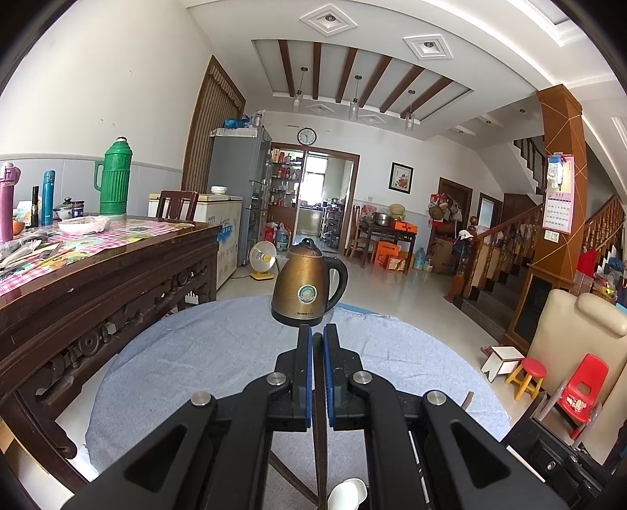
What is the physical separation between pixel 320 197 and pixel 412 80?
305.7 centimetres

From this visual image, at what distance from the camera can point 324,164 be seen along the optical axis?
4.634 m

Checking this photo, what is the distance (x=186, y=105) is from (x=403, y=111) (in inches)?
133.22

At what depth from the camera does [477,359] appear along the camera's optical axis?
159.9 centimetres

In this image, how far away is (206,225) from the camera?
0.884m

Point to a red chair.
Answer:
[584,388]

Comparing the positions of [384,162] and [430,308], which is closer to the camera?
[430,308]

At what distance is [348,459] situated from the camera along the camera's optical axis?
0.274m

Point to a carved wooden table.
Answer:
[98, 283]

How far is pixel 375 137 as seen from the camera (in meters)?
4.256

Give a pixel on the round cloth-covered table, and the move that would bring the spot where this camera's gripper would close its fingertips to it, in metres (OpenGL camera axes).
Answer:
(188, 353), offset (-0.269, -0.147, -0.318)

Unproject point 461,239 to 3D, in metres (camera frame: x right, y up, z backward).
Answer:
(1.940, 0.385, -2.703)

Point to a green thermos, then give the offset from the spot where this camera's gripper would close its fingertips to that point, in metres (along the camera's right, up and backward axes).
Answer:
[115,183], offset (-0.754, 0.363, -0.508)

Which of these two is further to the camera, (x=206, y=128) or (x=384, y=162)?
(x=384, y=162)

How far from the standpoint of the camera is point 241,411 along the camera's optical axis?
6.3 cm

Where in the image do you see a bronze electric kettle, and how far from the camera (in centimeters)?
[310,285], 64.3 centimeters

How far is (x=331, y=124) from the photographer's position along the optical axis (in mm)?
4178

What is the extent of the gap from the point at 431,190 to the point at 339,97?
2.732m

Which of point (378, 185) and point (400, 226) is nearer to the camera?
point (400, 226)

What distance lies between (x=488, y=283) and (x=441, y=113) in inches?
105.59

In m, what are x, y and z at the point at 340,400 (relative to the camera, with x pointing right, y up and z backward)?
(0.009, -0.044, -0.072)

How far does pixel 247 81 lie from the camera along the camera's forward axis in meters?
2.771

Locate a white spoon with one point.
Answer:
(347, 494)
